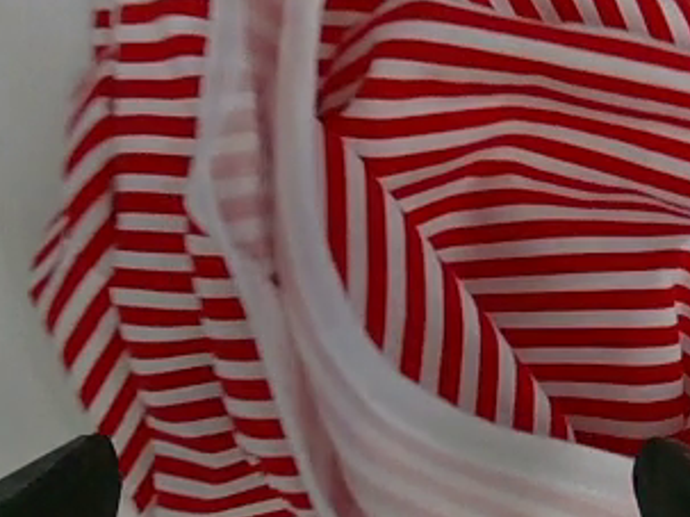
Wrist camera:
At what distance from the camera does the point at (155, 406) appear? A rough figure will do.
approx. 23 centimetres
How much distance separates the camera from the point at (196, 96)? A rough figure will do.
approx. 21 centimetres
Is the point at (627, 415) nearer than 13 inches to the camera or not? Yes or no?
yes
